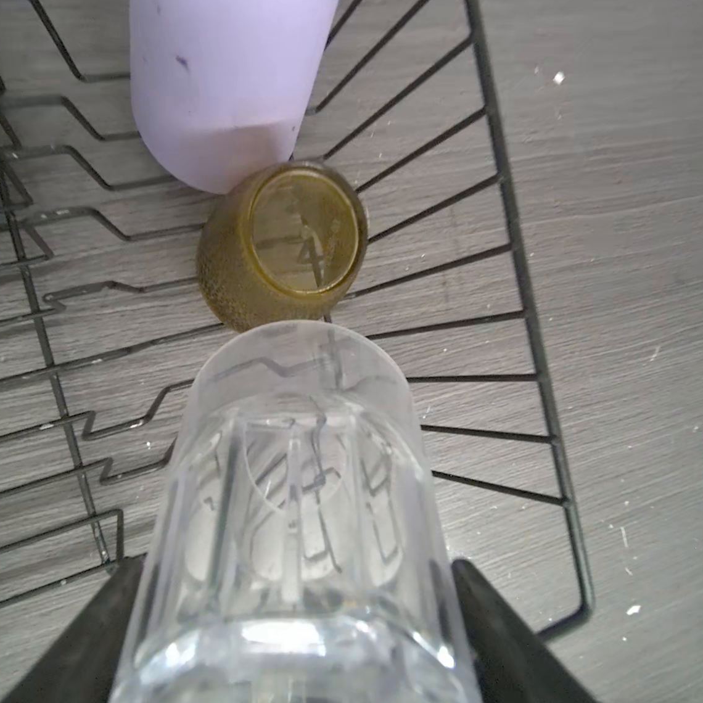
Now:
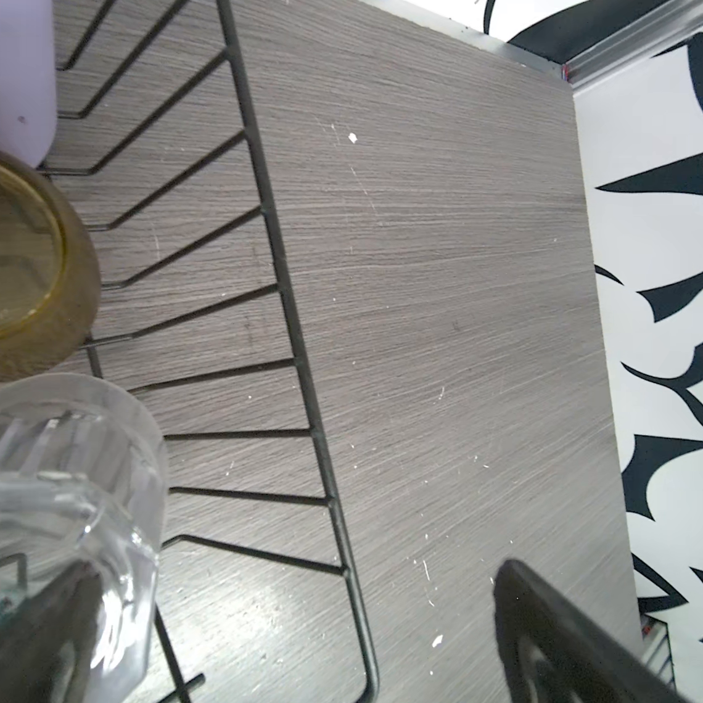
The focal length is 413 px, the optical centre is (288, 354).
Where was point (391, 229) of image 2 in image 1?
[601, 173]
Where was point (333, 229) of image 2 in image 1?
[533, 181]
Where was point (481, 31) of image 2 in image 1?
out of view
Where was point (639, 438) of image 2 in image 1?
out of view
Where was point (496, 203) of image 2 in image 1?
out of view
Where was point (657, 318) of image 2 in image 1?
out of view
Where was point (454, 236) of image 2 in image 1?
[683, 173]
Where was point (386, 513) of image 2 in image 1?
[580, 473]
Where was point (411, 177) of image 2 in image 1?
[629, 110]
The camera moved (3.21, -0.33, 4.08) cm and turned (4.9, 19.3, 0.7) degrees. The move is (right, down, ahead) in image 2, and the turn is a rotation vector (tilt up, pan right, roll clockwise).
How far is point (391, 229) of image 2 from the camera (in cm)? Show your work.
Same point in image 1: (601, 173)
Lens distortion: small, but non-square pixels can throw off triangulation
Depth by eye ≈ 34.1 cm
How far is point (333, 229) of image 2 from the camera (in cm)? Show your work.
Same point in image 1: (533, 181)
Lens distortion: small, but non-square pixels can throw off triangulation
Depth by eye ≈ 30.6 cm
